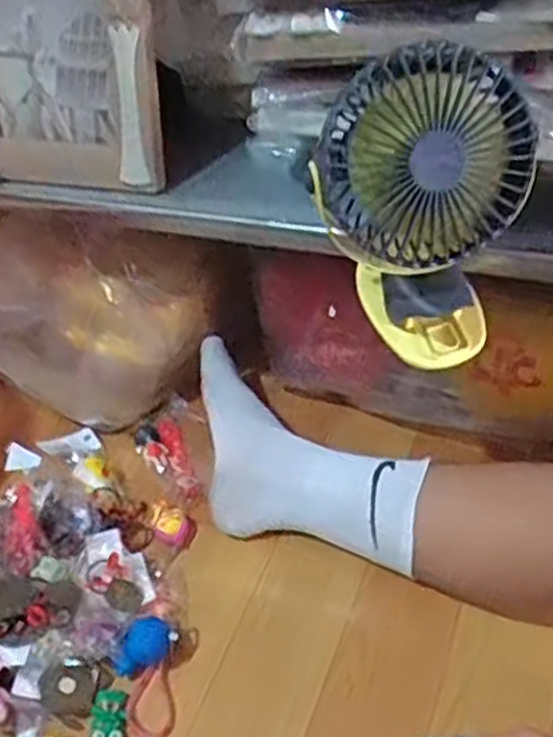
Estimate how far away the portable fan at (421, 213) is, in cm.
45.6
